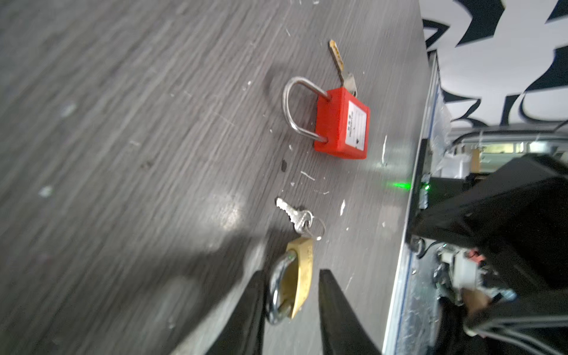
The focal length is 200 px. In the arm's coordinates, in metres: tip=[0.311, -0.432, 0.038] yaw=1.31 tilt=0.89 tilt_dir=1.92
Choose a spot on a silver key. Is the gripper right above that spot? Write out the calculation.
Silver key: at (300, 217)
Spot straight below the gripper: (282, 280)
Gap right in the picture ≈ 0.031 m
Gap up in the picture ≈ 0.022 m
Picture right, in the arm's axes = (cos(yaw), sin(yaw)) = (cos(1.31), sin(1.31)) = (0.258, 0.966)
Picture up, in the arm's axes = (-sin(yaw), cos(yaw)) = (-0.966, 0.258)
Move = gap right × picture right + gap up × picture up = 0.031 × (0.258, 0.966) + 0.022 × (-0.966, 0.258) = (-0.013, 0.036) m
New position = tip + move = (0.311, -0.432) + (-0.013, 0.036) = (0.298, -0.396) m
Distance to move = √((-0.013)² + 0.036²) = 0.038 m
Lined up (within 0.02 m)? 0.038 ≥ 0.02, so no
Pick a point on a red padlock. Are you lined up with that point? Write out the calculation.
Red padlock: at (340, 136)
Spot straight below the gripper: (282, 280)
Gap right in the picture ≈ 0.046 m
Gap up in the picture ≈ 0.071 m
Picture right, in the arm's axes = (cos(yaw), sin(yaw)) = (cos(1.31), sin(1.31)) = (0.258, 0.966)
Picture up, in the arm's axes = (-sin(yaw), cos(yaw)) = (-0.966, 0.258)
Move = gap right × picture right + gap up × picture up = 0.046 × (0.258, 0.966) + 0.071 × (-0.966, 0.258) = (-0.057, 0.063) m
New position = tip + move = (0.311, -0.432) + (-0.057, 0.063) = (0.254, -0.369) m
Distance to move = √((-0.057)² + 0.063²) = 0.085 m
Lined up (within 0.02 m)? 0.085 ≥ 0.02, so no
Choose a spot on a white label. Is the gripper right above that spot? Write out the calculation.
White label: at (356, 114)
Spot straight below the gripper: (282, 280)
Gap right in the picture ≈ 0.067 m
Gap up in the picture ≈ 0.088 m
Picture right, in the arm's axes = (cos(yaw), sin(yaw)) = (cos(1.31), sin(1.31)) = (0.258, 0.966)
Picture up, in the arm's axes = (-sin(yaw), cos(yaw)) = (-0.966, 0.258)
Move = gap right × picture right + gap up × picture up = 0.067 × (0.258, 0.966) + 0.088 × (-0.966, 0.258) = (-0.068, 0.087) m
New position = tip + move = (0.311, -0.432) + (-0.068, 0.087) = (0.243, -0.345) m
Distance to move = √((-0.068)² + 0.087²) = 0.110 m
Lined up (within 0.02 m)? 0.110 ≥ 0.02, so no
